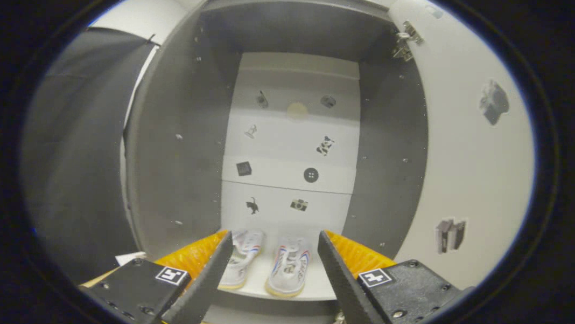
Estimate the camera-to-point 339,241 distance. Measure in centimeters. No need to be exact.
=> 13
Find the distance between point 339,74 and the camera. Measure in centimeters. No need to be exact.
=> 41
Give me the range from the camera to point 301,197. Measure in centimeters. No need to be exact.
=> 41
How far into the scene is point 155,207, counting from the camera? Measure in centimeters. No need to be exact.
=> 18
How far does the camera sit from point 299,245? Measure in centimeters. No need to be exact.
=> 33
